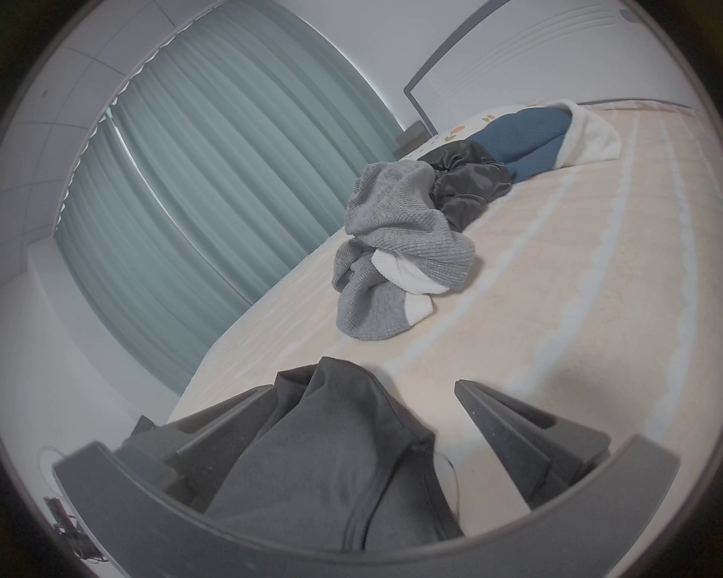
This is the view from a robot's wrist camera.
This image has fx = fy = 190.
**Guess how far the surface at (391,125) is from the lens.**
116.0cm

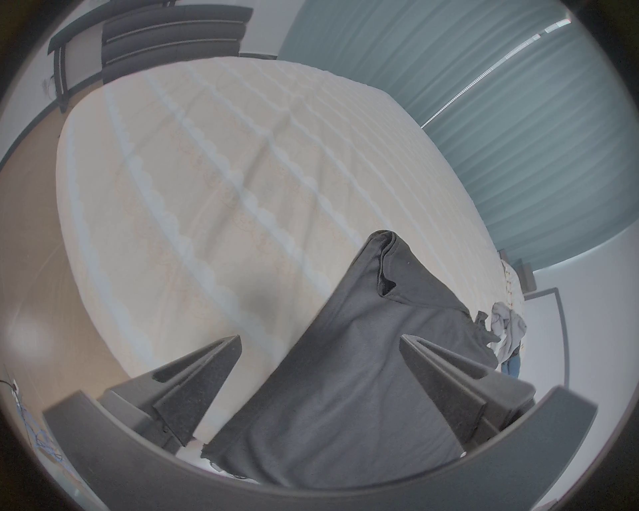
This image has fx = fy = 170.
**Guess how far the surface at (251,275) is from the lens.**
14.1cm

